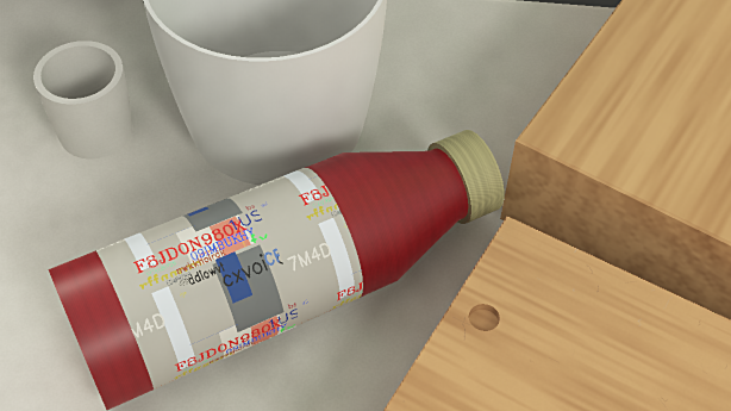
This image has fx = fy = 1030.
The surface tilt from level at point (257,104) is 86°.
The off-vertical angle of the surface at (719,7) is 90°.
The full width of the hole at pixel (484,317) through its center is 1 cm.
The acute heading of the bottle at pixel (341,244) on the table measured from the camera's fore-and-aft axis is 61°.
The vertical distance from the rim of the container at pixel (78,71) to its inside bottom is 3 cm.
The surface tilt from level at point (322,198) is 4°.
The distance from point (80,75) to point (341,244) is 14 cm.
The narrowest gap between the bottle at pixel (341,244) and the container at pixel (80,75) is 6 cm.
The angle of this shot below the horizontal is 53°.
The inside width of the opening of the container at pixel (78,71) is 3 cm.
